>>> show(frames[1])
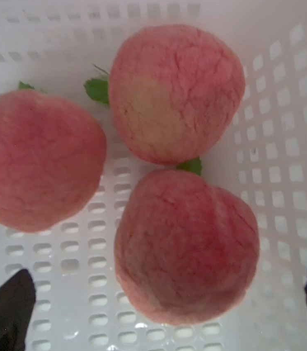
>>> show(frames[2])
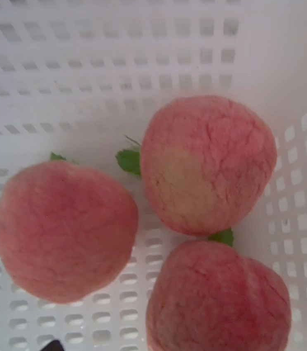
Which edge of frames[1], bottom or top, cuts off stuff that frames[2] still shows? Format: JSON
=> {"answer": "top"}
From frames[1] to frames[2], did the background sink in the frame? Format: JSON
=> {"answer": "yes"}
